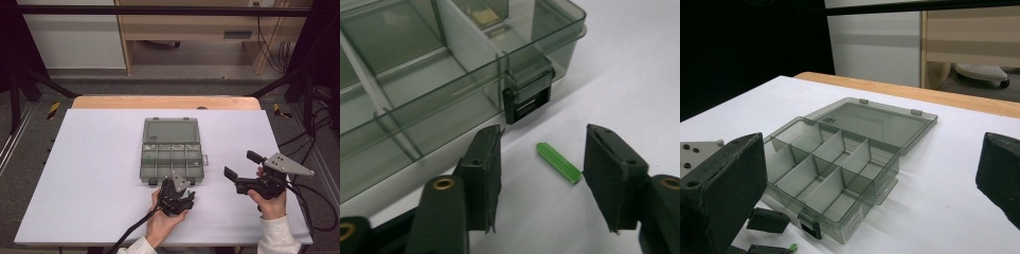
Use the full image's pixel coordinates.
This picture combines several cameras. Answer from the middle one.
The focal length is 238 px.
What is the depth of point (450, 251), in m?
0.05
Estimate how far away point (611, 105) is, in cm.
13.7
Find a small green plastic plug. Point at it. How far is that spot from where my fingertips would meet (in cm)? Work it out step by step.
Where the fingertips would meet: at (539, 146), depth ≈ 11.4 cm
Small green plastic plug: at (557, 163), depth ≈ 11.3 cm
Ahead = object depth - fingertip depth = 11.3 - 11.4 = -0.1 cm
Right of the fingertips ≈ 0.9 cm
Down from the fingertips ≈ 0.8 cm
Distance = √(ahead² + right² + down²) = √((-0.1)² + 0.9² + 0.8²) = 1.2 cm
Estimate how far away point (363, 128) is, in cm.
7.5
